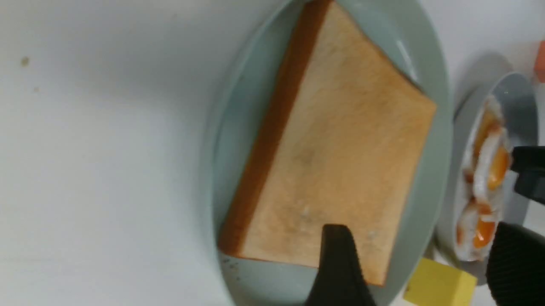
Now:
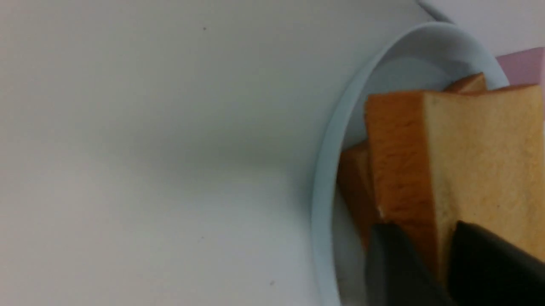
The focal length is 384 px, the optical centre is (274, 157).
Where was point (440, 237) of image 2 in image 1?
moved
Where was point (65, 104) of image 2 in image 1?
out of view
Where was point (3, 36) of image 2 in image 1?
out of view
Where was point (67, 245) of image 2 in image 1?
out of view
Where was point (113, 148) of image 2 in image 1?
out of view
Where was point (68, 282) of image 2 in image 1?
out of view
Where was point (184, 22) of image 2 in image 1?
out of view
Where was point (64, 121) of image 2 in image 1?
out of view
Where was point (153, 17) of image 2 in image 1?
out of view
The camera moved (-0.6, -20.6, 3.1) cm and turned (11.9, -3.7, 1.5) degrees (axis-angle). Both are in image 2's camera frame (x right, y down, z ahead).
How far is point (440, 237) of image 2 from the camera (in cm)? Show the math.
Match in image 1: it moved, so can't triangulate
Depth by eye ≈ 10.6 cm
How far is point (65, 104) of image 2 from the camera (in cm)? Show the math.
Match in image 1: out of view, so can't triangulate
Depth by eye ≈ 11.1 cm
